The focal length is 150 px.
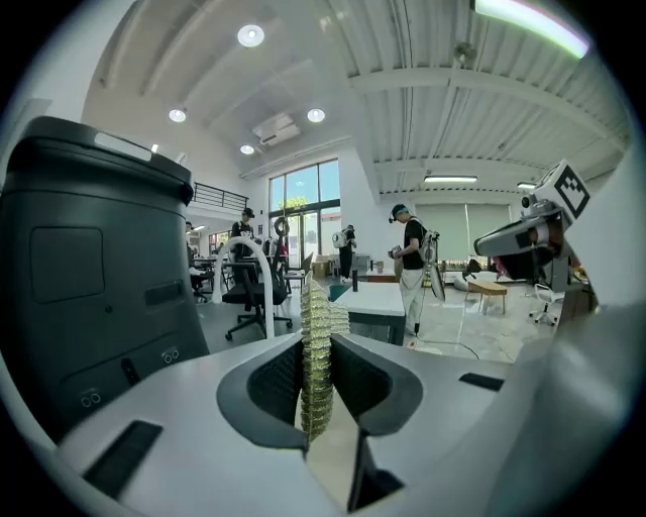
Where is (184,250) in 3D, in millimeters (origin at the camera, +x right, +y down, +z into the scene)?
(-388, -22, 349)

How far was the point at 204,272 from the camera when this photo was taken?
91.38 inches

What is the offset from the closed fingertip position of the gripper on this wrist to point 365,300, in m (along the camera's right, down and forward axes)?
(0.283, 0.213, 0.815)

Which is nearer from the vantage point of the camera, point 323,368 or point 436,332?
point 323,368

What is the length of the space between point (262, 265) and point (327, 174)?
18.556ft

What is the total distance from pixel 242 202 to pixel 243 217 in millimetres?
4295

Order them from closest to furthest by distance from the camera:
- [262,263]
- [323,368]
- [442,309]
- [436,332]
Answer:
[323,368], [262,263], [436,332], [442,309]

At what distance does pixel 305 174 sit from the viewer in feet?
17.645

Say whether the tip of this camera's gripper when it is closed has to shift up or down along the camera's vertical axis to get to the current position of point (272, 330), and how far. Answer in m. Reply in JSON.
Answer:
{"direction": "down", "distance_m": 0.087}

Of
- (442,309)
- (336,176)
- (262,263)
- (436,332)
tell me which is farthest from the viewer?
(336,176)

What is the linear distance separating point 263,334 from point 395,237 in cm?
416.5

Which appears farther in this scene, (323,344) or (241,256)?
(241,256)

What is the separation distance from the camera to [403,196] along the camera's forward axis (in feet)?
13.253

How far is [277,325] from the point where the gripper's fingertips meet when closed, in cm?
164.5

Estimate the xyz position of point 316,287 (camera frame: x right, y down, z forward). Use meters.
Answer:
(-0.002, 0.019, 0.100)

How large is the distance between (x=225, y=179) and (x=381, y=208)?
570.7cm

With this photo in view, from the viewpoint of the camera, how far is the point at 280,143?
488.9 cm

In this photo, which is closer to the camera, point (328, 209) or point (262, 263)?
point (262, 263)

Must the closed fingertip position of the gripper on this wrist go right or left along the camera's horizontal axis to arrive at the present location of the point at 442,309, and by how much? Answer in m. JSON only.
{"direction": "right", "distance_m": 2.145}

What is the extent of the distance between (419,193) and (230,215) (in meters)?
6.597

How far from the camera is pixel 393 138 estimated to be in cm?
190.5

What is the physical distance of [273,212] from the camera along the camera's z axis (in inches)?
239.53

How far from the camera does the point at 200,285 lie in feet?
7.430

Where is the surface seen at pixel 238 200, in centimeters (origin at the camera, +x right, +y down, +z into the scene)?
(-336.7, -241.8, 563.9)

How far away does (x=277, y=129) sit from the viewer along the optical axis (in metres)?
3.843

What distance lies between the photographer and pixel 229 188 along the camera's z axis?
5.165 m

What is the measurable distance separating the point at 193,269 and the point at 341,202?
4.344 meters
